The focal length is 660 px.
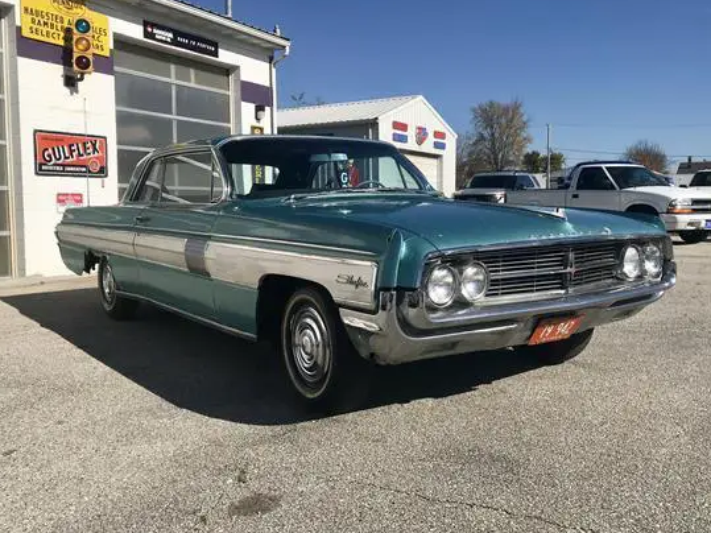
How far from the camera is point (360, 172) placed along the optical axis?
189 inches

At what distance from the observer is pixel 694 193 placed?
1314 centimetres

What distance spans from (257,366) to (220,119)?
9.01 m

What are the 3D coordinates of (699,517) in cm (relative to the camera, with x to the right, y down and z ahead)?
(129, 94, 251)

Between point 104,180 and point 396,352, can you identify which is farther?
point 104,180

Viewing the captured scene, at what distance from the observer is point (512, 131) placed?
6988cm

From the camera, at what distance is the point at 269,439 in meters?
3.34

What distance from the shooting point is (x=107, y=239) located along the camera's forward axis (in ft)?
19.5

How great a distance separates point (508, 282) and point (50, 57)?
28.8 feet

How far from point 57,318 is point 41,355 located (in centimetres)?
162

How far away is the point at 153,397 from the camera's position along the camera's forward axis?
4071 mm

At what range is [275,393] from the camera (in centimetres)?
408

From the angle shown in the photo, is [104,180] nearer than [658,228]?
No

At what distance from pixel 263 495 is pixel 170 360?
240 cm

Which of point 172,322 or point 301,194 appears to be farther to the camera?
point 172,322

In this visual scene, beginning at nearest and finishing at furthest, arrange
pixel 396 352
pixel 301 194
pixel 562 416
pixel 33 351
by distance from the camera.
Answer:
pixel 396 352
pixel 562 416
pixel 301 194
pixel 33 351

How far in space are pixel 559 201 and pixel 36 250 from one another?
10434 mm

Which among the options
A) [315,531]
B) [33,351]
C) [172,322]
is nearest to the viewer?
[315,531]

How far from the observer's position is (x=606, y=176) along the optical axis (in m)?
13.8

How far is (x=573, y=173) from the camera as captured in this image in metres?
14.4

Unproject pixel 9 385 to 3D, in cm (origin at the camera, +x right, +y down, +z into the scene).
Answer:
(-225, 78, 437)

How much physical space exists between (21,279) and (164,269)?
562 cm

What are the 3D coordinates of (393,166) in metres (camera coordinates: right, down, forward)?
(0.29, -0.75, 4.98)
